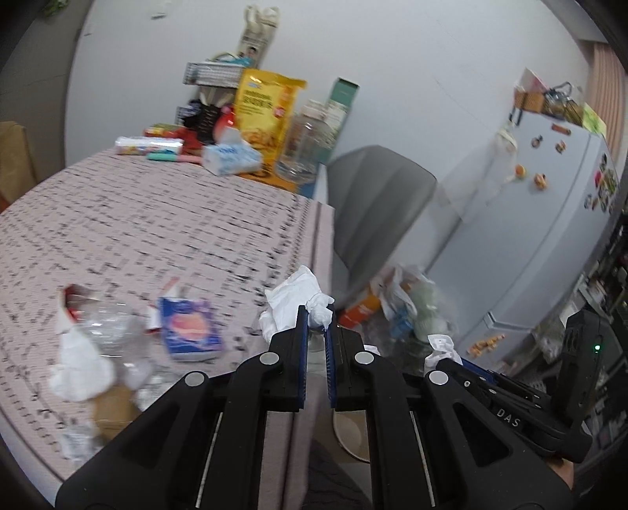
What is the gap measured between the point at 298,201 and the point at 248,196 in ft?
0.395

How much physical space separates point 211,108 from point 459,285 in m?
1.278

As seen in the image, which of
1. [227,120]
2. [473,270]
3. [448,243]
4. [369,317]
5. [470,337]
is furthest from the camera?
[369,317]

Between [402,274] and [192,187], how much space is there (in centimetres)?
102.6

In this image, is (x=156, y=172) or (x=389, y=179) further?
(x=389, y=179)

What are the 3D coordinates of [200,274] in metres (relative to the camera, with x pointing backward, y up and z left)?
(-0.283, -0.029, 0.144)

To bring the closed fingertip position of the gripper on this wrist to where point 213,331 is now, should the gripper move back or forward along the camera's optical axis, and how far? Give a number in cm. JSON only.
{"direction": "forward", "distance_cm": 8.0}

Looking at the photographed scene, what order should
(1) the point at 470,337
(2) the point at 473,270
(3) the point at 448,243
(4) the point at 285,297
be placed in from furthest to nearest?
1. (3) the point at 448,243
2. (2) the point at 473,270
3. (1) the point at 470,337
4. (4) the point at 285,297

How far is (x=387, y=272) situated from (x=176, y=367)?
1.216 meters

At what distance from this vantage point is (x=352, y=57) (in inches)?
28.70

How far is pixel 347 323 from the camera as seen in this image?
4.075ft

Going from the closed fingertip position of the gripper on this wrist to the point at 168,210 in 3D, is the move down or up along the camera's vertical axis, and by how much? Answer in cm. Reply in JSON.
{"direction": "up", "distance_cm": 10.6}

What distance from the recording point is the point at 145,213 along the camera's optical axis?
0.331m

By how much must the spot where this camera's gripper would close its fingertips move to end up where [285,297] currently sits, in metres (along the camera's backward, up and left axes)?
(-0.027, 0.004, 0.018)

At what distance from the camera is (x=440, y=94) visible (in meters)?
0.767

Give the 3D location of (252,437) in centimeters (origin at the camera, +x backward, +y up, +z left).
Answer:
(-4.5, -4.6, 1.5)

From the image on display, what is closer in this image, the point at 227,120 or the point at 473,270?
the point at 227,120

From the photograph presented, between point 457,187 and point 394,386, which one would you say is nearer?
point 394,386

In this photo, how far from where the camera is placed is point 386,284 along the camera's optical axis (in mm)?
1159

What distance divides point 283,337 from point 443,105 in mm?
1125

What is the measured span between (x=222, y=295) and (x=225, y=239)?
4.46 inches

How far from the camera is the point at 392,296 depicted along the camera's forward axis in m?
1.046

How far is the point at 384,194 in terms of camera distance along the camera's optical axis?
2.751 ft

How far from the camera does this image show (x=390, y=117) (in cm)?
85.9

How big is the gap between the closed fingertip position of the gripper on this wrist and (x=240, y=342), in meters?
0.140

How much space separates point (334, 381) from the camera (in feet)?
0.240

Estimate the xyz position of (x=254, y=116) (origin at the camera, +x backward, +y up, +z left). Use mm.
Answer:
(-630, 406, 179)
